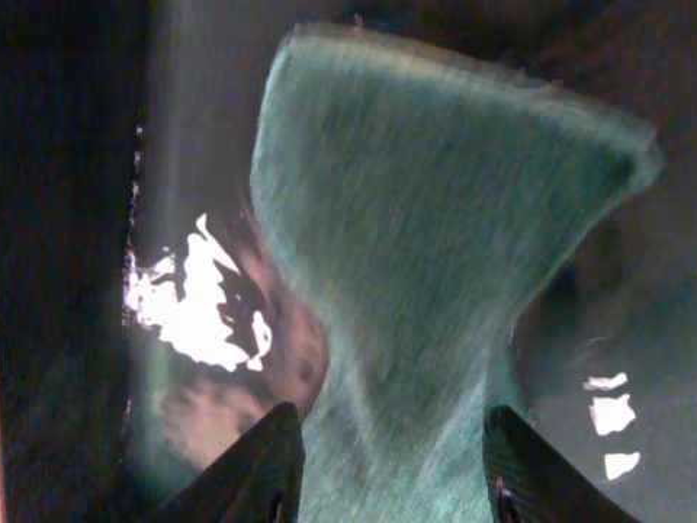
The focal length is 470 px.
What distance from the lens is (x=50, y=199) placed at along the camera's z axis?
99 millimetres

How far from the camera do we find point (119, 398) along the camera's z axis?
13.5 centimetres

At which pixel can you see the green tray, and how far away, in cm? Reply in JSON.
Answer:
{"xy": [57, 218], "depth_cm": 10.1}

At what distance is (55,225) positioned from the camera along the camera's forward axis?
0.10m

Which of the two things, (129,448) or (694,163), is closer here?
(694,163)

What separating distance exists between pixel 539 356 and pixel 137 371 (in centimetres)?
10.8

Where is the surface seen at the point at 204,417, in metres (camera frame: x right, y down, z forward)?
(-0.041, 0.045, 0.139)

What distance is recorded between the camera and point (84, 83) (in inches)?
3.85

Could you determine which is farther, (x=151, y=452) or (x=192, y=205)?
(x=151, y=452)

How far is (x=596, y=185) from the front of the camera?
0.09m

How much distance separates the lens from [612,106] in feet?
0.29

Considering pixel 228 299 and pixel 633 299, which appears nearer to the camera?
pixel 633 299

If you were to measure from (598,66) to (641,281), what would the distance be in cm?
4.6

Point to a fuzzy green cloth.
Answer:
[433, 247]

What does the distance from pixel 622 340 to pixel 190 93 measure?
113 mm

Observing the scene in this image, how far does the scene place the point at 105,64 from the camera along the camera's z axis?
10.0 cm

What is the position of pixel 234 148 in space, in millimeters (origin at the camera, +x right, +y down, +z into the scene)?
(-26, -26, 112)

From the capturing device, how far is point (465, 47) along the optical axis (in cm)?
9.2
